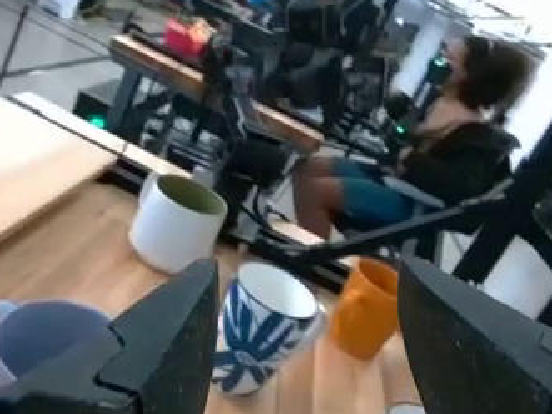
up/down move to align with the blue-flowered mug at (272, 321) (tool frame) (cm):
20 down
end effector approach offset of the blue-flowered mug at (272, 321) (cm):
29
